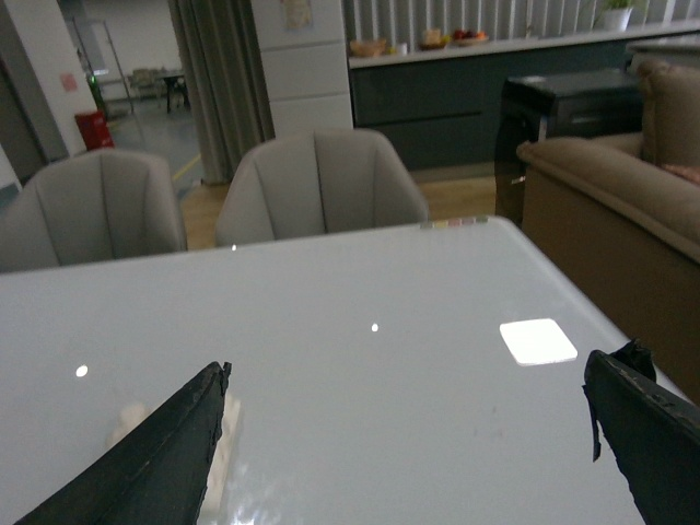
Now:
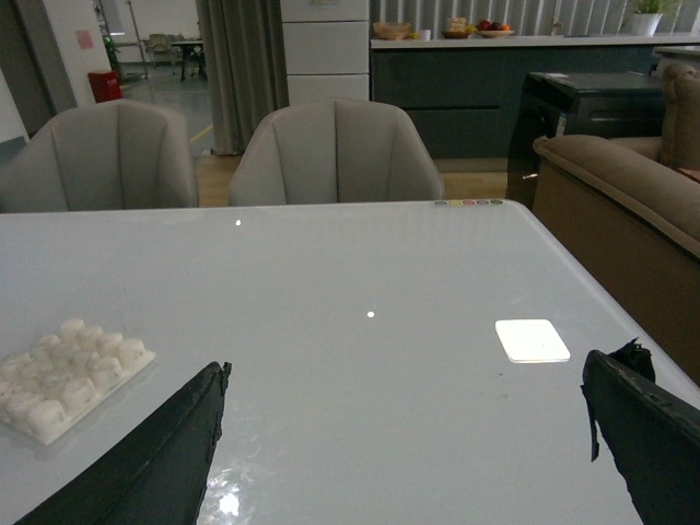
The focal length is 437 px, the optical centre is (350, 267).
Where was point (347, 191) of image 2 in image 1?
[333, 219]
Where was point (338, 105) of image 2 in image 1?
[317, 136]
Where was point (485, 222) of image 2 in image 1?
[470, 243]
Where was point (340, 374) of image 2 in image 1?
[333, 422]
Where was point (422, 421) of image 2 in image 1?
[416, 467]
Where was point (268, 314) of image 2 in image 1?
[259, 362]
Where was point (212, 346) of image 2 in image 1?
hidden
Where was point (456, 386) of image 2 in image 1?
[449, 425]
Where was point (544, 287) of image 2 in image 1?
[532, 308]
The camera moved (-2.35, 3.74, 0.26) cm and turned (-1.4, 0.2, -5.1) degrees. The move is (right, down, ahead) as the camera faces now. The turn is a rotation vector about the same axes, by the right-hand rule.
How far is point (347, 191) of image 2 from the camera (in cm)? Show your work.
Same point in image 1: (333, 219)
Lens distortion: small
With the camera's turn undone = (333, 219) rotated by (1.4, -0.2, 5.1) degrees = (336, 207)
Shift in y = 207 - 191 = 16 px
Pixels from centre = 207 - 267 = -60 px
Depth = (focal length * move down - pixels from centre * move ahead) / shift = (437 * 3.74 - (-60) * 0.26) / 16 = (1634.38 - (-15.6)) / 16 = 1649.98 / 16 = 103.1 cm
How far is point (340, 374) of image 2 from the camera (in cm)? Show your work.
Same point in image 1: (333, 422)
Lens distortion: small
With the camera's turn undone = (333, 422) rotated by (1.4, -0.2, 5.1) degrees = (318, 408)
Shift in y = 408 - 374 = 34 px
Pixels from centre = 408 - 267 = 141 px
Depth = (focal length * move down - pixels from centre * move ahead) / shift = (437 * 3.74 - 141 * 0.26) / 34 = (1634.38 - 36.66) / 34 = 1597.72 / 34 = 47.0 cm
